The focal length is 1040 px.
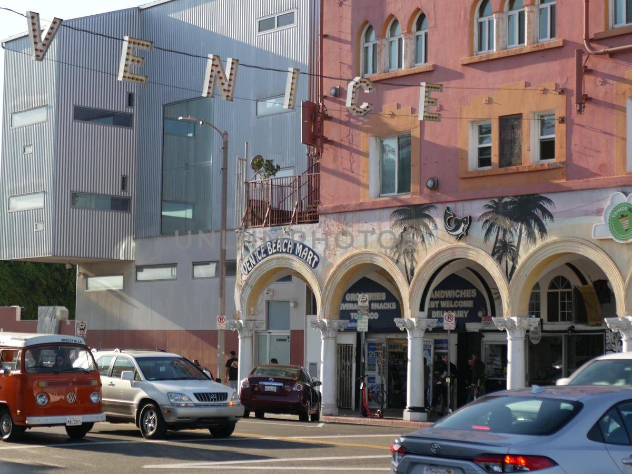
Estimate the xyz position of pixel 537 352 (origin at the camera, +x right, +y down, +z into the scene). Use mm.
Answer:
(6061, 3157, 28569)

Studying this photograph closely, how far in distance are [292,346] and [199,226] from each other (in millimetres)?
6602

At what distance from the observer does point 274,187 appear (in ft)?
115

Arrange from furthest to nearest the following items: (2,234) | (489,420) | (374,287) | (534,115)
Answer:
(2,234)
(374,287)
(534,115)
(489,420)

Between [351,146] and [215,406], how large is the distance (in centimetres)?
1122

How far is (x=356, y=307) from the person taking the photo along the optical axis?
107 feet

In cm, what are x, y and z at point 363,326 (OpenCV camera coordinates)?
(128, 241, 2795)

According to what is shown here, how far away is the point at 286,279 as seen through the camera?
35.5 meters

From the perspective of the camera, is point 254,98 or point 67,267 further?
point 67,267

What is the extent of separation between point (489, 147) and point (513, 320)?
4.40m

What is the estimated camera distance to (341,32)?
29099mm

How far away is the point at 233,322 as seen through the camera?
3102 centimetres

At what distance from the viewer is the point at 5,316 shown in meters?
47.4

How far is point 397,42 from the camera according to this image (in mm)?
28318

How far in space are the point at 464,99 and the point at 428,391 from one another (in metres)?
9.01

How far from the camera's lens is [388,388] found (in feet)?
105

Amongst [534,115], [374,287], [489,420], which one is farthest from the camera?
[374,287]

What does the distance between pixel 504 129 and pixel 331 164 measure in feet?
18.0

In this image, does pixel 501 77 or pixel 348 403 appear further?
pixel 348 403

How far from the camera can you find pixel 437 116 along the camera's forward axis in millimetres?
26053

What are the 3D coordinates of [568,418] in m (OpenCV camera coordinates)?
(2.08, 1.50, 8.62)

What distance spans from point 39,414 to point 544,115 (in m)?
13.8

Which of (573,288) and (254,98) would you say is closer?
(573,288)
